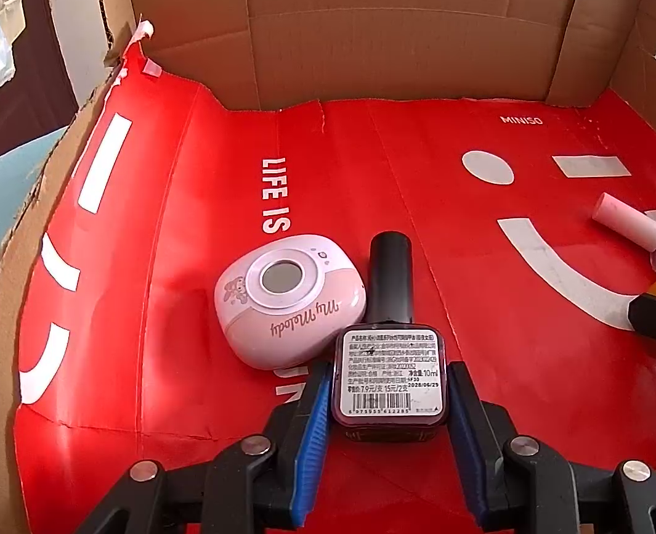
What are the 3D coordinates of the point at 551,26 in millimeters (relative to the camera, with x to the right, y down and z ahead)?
(147, -171, 191)

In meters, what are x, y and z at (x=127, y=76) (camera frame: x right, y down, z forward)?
(-0.113, -0.102, 0.168)

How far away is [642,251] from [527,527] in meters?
0.187

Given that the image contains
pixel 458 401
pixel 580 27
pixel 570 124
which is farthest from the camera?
pixel 570 124

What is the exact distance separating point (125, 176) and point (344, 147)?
0.119 m

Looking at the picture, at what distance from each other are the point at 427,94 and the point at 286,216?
0.143m

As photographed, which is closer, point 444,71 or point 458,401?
point 458,401

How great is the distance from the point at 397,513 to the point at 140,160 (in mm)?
181

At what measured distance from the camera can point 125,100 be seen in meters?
0.167

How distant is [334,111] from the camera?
23.1cm

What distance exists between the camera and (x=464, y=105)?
0.238 meters

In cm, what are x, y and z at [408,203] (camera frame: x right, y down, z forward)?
(3.8, -3.1, 18.0)

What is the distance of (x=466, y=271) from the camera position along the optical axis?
15.3 cm

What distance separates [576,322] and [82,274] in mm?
203

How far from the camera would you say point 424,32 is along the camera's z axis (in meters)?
0.202

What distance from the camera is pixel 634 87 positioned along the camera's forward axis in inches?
7.96

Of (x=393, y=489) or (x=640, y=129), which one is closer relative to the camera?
(x=393, y=489)

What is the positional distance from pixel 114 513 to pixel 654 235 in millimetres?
244

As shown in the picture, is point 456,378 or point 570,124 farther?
point 570,124

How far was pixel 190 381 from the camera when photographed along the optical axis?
126 millimetres

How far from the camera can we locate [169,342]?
0.130m

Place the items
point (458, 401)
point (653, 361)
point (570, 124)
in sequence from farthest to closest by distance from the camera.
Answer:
point (570, 124), point (653, 361), point (458, 401)

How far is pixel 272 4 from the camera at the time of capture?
181mm
